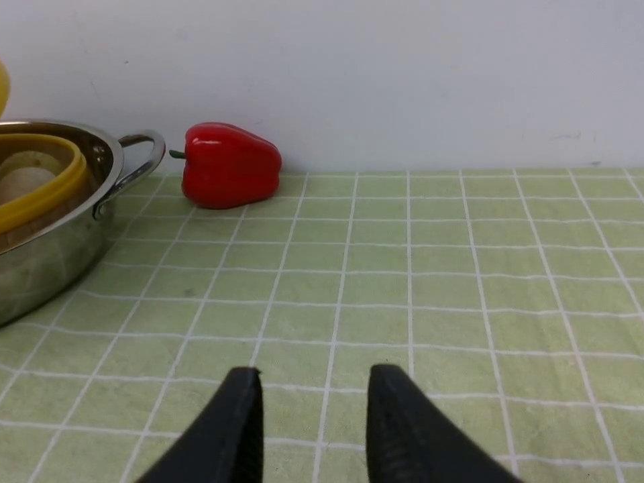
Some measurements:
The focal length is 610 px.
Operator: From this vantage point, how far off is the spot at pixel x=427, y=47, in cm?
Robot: 52
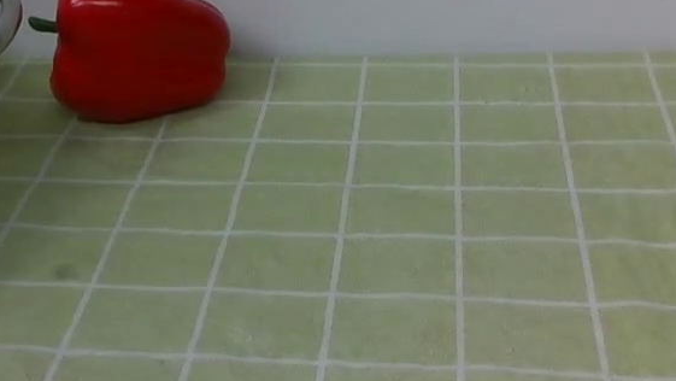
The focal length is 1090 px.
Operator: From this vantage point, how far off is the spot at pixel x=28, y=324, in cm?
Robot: 41
